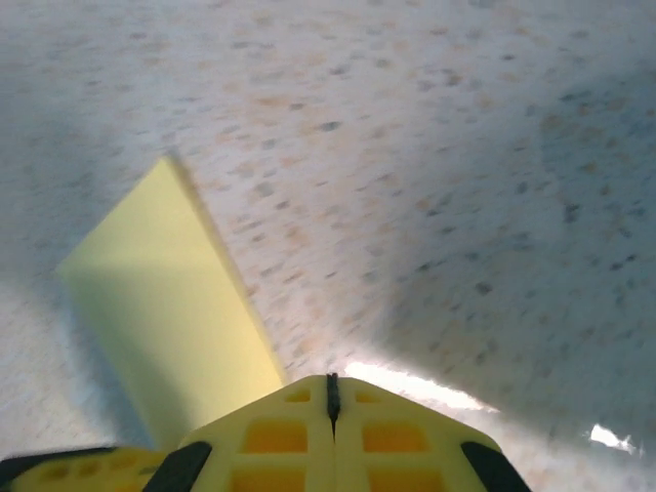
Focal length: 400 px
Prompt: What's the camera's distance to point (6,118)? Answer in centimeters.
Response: 19.6 cm

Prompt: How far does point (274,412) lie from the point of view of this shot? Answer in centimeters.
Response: 7.3 cm

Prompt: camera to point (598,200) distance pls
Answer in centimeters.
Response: 7.3 cm

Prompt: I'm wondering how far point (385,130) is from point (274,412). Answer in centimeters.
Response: 6.4 cm

